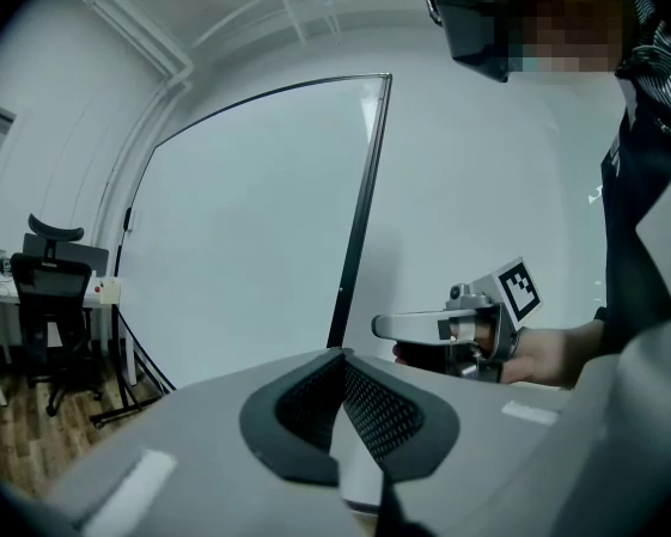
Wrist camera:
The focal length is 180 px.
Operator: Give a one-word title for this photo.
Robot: Workspace
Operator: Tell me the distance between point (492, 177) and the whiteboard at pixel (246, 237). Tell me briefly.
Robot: Estimated: 0.933 meters.
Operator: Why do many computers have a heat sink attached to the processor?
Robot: It draws heat away from the processor so that it doesn't overheat.
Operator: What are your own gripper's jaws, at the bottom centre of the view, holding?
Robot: Nothing that can be seen
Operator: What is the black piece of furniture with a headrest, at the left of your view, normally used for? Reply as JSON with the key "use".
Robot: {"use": "sitting"}
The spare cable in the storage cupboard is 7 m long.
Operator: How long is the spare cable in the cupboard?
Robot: 7 m
